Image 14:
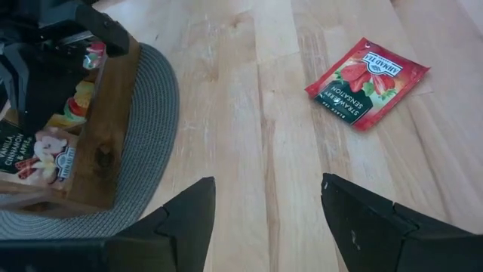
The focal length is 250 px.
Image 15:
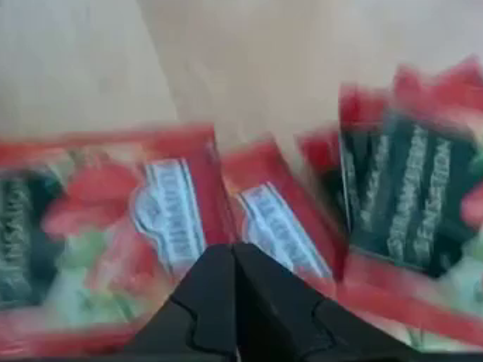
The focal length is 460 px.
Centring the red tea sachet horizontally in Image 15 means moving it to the right.
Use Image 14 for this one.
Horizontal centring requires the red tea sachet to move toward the left.
